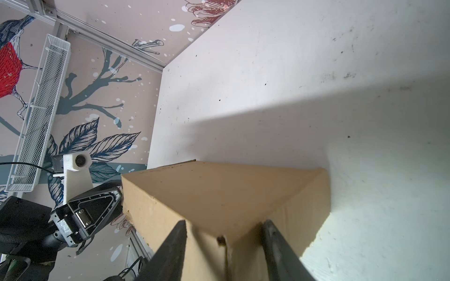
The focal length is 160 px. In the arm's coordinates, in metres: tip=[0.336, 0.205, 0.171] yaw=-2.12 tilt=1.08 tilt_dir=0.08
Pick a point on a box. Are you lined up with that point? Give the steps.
Box: at (157, 195)
Spot straight below the gripper: (222, 228)
Gap right in the picture ≈ -0.086 m
Gap up in the picture ≈ 0.018 m
Picture right, in the arm's axes = (cos(yaw), sin(yaw)) = (cos(-2.12), sin(-2.12)) = (-0.522, -0.853)
Picture up, in the arm's axes = (-sin(yaw), cos(yaw)) = (0.853, -0.522)
Move = gap right × picture right + gap up × picture up = -0.086 × (-0.522, -0.853) + 0.018 × (0.853, -0.522) = (0.060, 0.064) m
Target = tip + move = (0.336, 0.205) + (0.060, 0.064) = (0.396, 0.269) m
Distance to move = √(0.060² + 0.064²) = 0.088 m
Lined up (within 0.02 m)? 0.088 ≥ 0.02, so no
